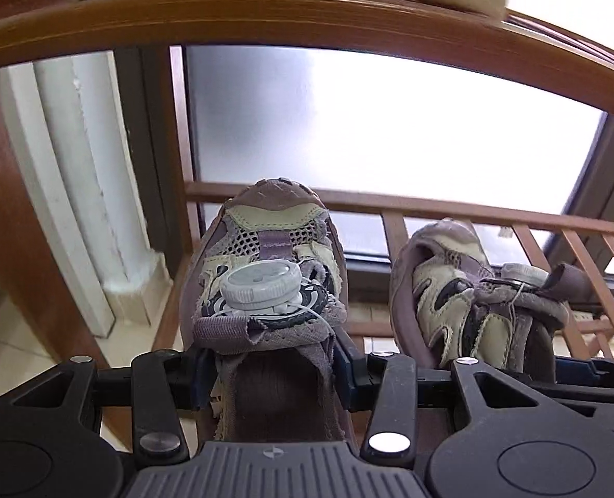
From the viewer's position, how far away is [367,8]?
80 millimetres

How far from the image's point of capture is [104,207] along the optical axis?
0.597 metres

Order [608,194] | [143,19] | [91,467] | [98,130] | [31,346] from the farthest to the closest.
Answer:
1. [31,346]
2. [608,194]
3. [98,130]
4. [143,19]
5. [91,467]

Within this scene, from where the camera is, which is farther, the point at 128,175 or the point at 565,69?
the point at 128,175

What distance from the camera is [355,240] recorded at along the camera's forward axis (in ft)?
2.607

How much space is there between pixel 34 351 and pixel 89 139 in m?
0.486

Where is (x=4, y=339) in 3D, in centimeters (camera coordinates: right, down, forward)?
(-67.5, 21.2, 66.8)

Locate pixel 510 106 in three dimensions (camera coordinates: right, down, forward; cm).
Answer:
(33.9, -22.9, 54.9)

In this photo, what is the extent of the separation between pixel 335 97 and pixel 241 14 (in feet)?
1.742

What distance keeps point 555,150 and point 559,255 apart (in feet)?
0.800

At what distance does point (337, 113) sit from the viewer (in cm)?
59.7

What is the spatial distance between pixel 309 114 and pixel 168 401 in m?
0.584

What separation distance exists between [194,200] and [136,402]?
0.310 metres

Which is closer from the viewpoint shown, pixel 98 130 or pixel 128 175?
pixel 98 130

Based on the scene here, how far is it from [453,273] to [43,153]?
56.2cm

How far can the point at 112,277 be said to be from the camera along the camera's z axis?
70.5 cm

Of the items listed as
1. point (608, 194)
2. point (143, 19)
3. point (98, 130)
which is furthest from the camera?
point (608, 194)

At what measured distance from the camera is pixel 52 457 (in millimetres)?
49

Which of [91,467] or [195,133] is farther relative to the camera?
[195,133]

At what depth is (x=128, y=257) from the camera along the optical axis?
0.704m

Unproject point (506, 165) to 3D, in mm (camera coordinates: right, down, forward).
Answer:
(360, -146, 626)

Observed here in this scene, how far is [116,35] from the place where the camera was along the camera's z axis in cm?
8.3

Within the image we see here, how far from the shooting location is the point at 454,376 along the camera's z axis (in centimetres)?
9.0
